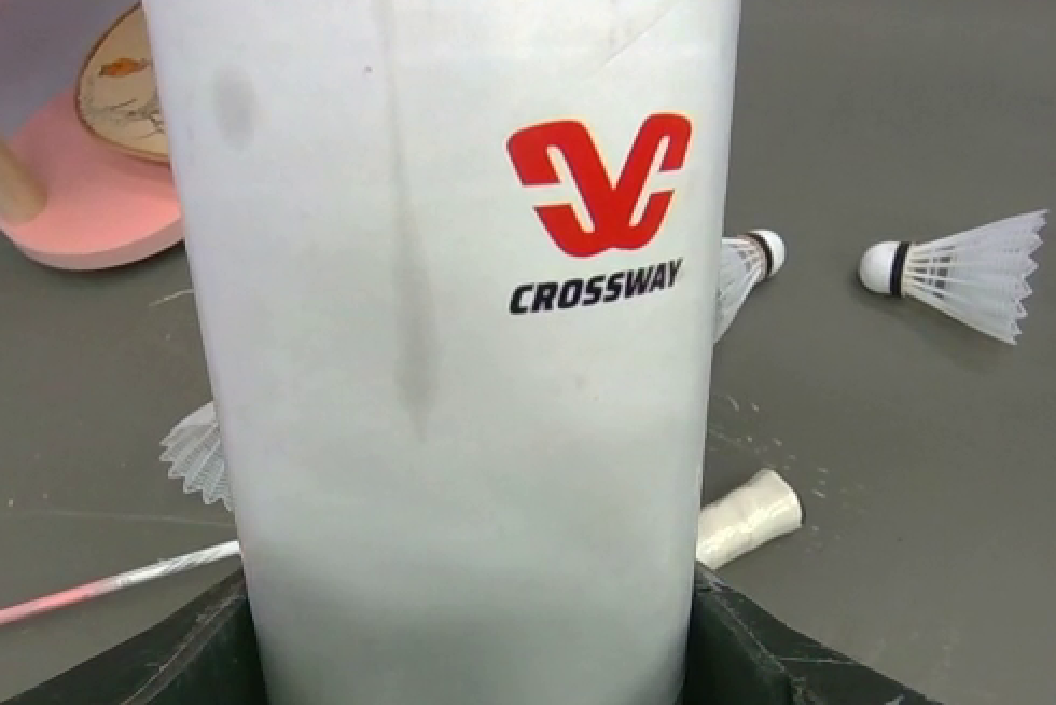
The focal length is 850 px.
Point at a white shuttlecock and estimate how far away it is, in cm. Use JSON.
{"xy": [970, 277], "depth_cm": 40.3}
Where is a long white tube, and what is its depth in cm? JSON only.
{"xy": [449, 164], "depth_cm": 7.2}
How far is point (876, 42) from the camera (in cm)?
53.8
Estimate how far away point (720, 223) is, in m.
0.09
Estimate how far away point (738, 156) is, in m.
0.51
